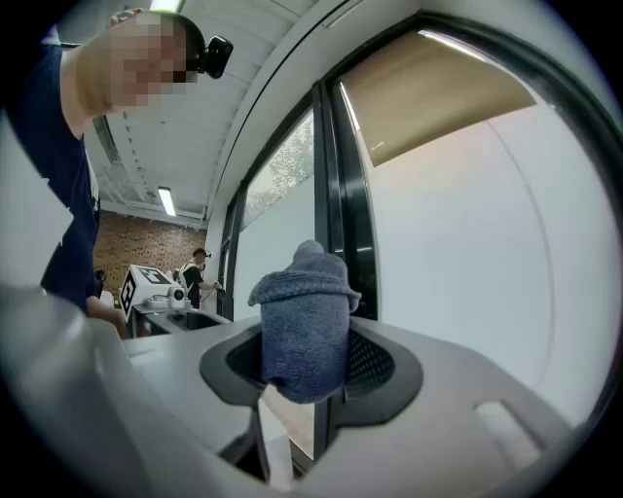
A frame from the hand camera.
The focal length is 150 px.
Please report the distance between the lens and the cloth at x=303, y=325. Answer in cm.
Approx. 7.3 centimetres.
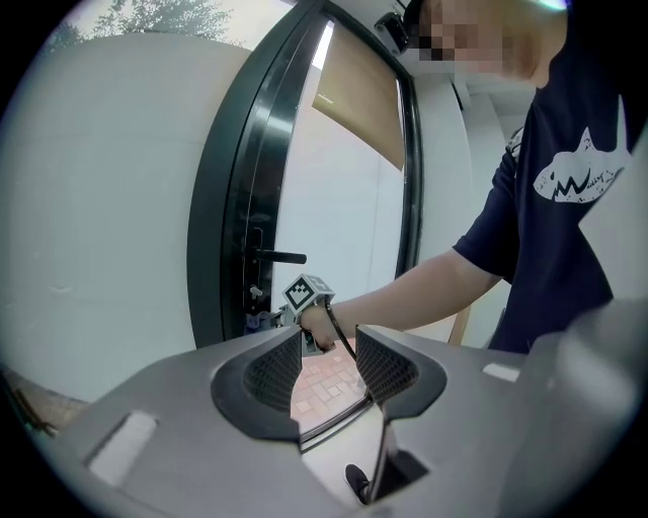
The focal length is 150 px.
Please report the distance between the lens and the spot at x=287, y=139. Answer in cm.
Approx. 33.3 centimetres.
